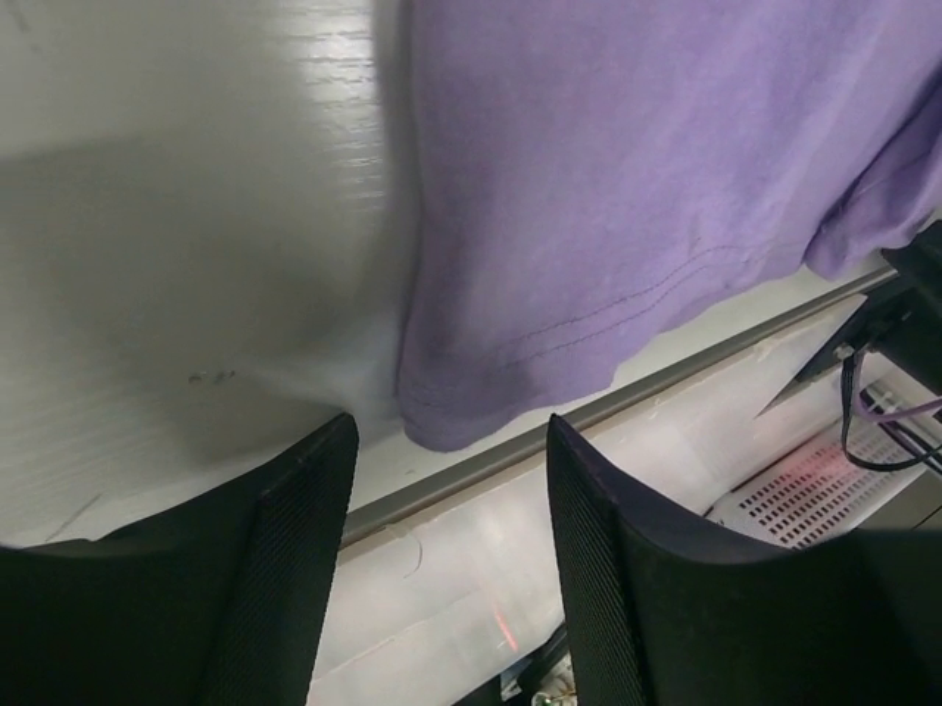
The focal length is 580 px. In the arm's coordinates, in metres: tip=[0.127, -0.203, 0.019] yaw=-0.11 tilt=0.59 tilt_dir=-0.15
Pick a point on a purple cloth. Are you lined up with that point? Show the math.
Purple cloth: at (636, 161)
Spot straight below the gripper: (443, 416)
Offset right in the image ≈ 0.052 m
Offset up in the image ≈ 0.056 m
Image right, in the arm's axes = (cos(yaw), sin(yaw)) = (cos(-0.11), sin(-0.11)) = (0.994, -0.110)
Image up, in the arm's axes = (-sin(yaw), cos(yaw)) = (0.110, 0.994)
Move = offset right · image right + offset up · image up = 0.052 · (0.994, -0.110) + 0.056 · (0.110, 0.994) = (0.058, 0.050) m
New position = tip + move = (0.127, -0.203) + (0.058, 0.050) = (0.185, -0.153) m
Distance to move = √(0.058² + 0.050²) = 0.077 m
Lined up (within 0.02 m)? 0.077 ≥ 0.02, so no
